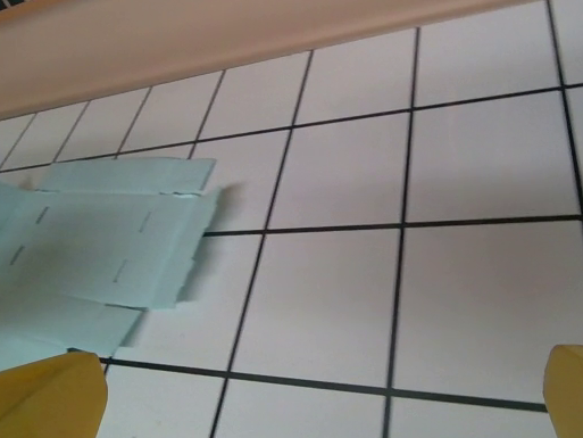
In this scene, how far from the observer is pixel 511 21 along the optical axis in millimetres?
334

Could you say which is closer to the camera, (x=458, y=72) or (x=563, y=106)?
(x=563, y=106)

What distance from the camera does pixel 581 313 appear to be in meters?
0.213

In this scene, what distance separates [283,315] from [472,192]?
140 mm

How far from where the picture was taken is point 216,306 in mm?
308

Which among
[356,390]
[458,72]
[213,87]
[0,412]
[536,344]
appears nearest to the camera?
[0,412]

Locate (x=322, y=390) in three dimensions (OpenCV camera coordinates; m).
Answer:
(0.017, 0.094, 0.247)

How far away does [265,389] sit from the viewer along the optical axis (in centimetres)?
26.1

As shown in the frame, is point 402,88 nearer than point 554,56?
No

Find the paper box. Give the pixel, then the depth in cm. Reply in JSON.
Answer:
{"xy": [98, 242], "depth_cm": 39.8}

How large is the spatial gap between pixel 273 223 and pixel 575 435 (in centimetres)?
25.6

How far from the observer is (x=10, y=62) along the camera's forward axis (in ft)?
1.926

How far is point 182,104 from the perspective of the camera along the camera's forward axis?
1.523 feet

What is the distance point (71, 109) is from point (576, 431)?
0.608m

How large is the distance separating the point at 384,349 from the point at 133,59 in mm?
455

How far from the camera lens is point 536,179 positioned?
0.848ft

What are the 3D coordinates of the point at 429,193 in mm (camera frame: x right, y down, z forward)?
(88, -16, 284)

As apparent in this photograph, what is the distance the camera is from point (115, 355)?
32.2 centimetres
